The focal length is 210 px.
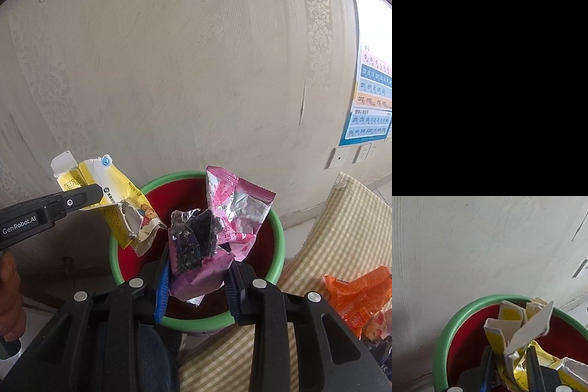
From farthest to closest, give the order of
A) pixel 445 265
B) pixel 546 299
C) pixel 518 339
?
pixel 546 299 > pixel 445 265 > pixel 518 339

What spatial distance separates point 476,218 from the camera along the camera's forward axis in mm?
264

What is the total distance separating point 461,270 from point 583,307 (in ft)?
3.080

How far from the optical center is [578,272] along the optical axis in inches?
26.49

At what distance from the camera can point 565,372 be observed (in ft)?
0.414

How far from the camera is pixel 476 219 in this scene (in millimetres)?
266

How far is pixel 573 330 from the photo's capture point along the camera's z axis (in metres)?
0.305

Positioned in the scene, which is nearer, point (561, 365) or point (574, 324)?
point (561, 365)

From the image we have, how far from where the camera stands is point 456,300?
382mm

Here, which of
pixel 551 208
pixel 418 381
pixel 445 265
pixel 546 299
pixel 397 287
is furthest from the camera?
pixel 546 299

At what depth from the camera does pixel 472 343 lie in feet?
1.089

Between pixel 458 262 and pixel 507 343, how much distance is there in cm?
22.1

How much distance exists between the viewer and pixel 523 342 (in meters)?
0.107

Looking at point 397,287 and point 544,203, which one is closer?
point 397,287

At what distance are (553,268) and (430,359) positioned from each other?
40.8 cm

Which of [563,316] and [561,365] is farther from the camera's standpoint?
[563,316]

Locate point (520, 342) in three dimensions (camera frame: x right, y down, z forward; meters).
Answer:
(0.016, 0.026, 0.107)

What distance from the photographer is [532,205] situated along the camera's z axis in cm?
30.2

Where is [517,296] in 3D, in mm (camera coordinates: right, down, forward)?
(41, 4, 308)

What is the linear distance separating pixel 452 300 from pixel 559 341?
205mm

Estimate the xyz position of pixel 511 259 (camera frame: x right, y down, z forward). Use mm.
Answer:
(40, -67, 389)

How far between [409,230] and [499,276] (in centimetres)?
22.3

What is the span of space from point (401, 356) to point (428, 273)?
23.3 cm
